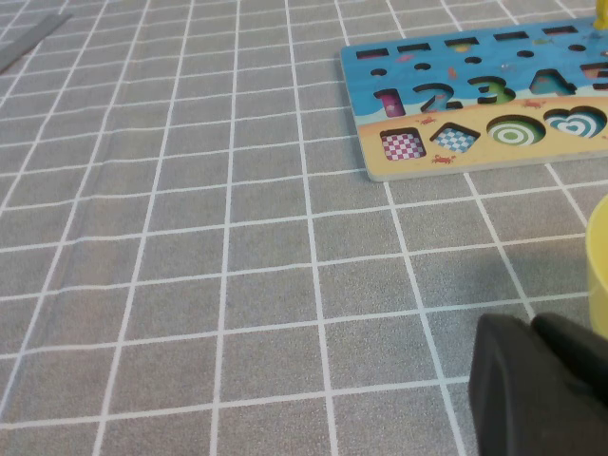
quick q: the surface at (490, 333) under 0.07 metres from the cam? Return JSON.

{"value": false}

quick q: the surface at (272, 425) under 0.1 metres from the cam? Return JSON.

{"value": false}

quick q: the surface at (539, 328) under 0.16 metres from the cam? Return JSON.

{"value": true}

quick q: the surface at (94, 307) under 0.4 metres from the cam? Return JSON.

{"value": true}

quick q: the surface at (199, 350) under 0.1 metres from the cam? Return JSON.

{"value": false}

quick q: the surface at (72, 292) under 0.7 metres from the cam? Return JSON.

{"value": true}

